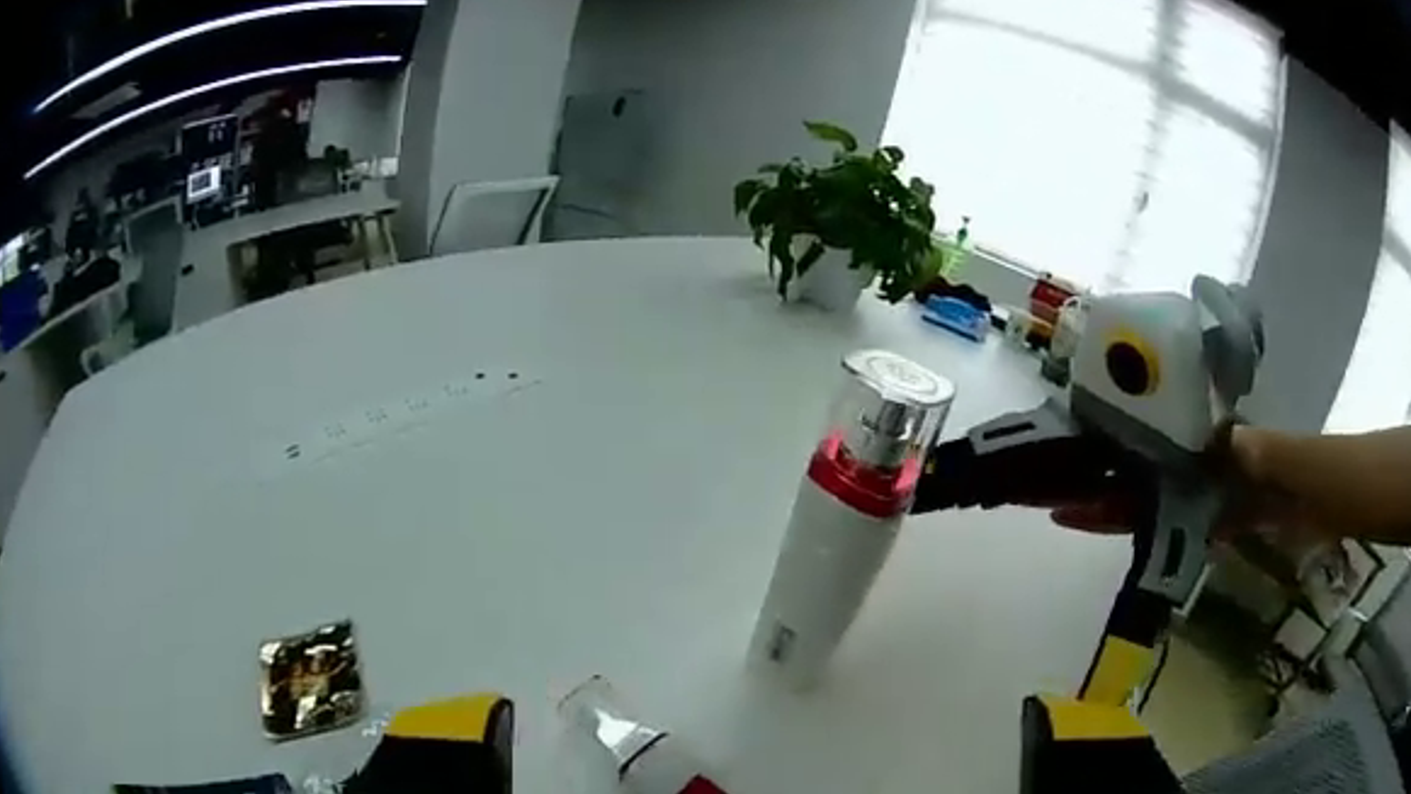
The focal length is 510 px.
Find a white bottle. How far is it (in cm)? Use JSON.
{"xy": [887, 411], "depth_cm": 16.9}
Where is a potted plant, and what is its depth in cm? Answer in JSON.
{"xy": [846, 224], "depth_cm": 73.9}
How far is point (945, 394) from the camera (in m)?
0.172
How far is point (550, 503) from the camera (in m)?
0.325
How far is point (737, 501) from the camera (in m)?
0.372
